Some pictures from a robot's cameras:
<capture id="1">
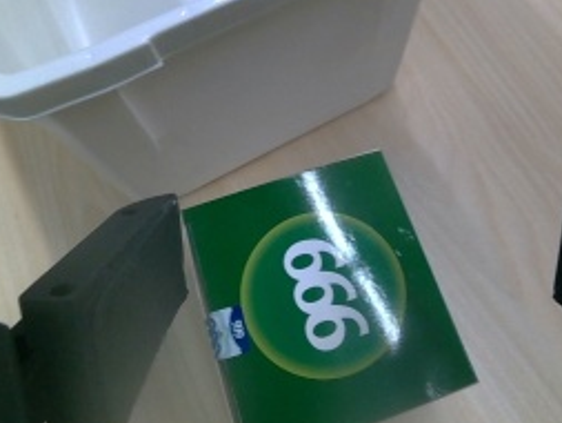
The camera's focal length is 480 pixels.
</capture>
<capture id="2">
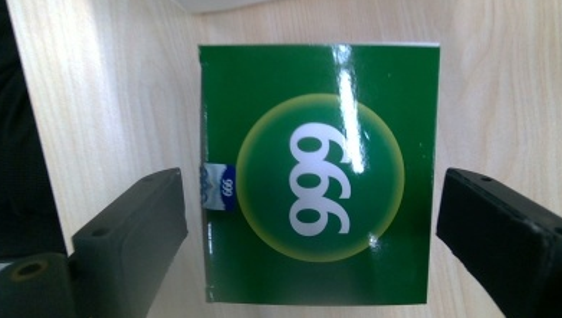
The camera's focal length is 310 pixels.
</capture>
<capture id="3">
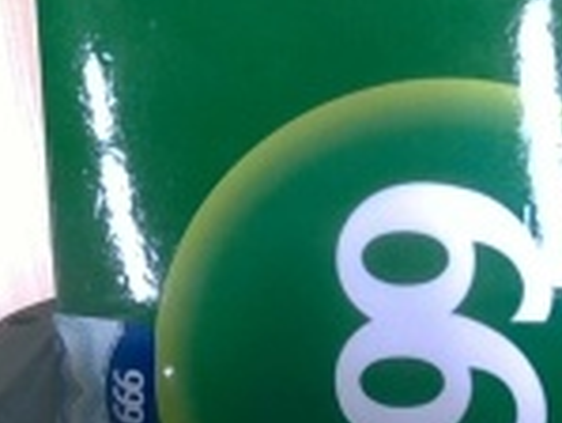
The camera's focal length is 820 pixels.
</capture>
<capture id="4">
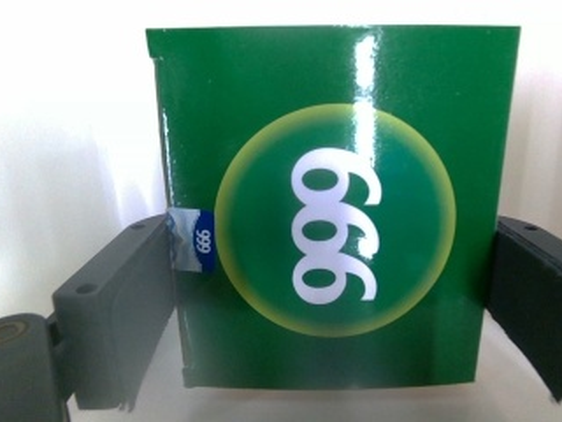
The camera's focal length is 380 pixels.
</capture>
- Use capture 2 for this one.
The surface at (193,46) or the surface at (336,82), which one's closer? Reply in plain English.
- The nearer to the camera, of the surface at (336,82) and the surface at (193,46), is the surface at (336,82).
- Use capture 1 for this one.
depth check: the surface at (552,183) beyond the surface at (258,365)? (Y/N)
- Y
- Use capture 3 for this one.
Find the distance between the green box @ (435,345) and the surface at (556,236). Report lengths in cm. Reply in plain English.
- The distance separating the green box @ (435,345) and the surface at (556,236) is roughly 1.5 cm.
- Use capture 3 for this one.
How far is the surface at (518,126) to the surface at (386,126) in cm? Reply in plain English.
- Going straight from the surface at (518,126) to the surface at (386,126) covers 1.2 cm.
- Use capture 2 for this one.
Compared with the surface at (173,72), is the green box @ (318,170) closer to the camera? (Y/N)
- Y
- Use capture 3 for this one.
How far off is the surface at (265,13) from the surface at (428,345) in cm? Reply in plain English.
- In the real scene, the surface at (428,345) and the surface at (265,13) are separated by 3.3 cm, point to point.
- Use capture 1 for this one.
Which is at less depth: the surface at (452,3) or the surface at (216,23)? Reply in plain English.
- Between the surface at (452,3) and the surface at (216,23), the lens is nearest to the surface at (216,23).
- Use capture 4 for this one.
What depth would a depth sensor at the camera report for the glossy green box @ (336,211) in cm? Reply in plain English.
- Measured from the camera, the glossy green box @ (336,211) is 7.7 cm away.
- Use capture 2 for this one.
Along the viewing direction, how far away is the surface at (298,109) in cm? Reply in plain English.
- The surface at (298,109) lies at roughly 9.7 cm from the camera.
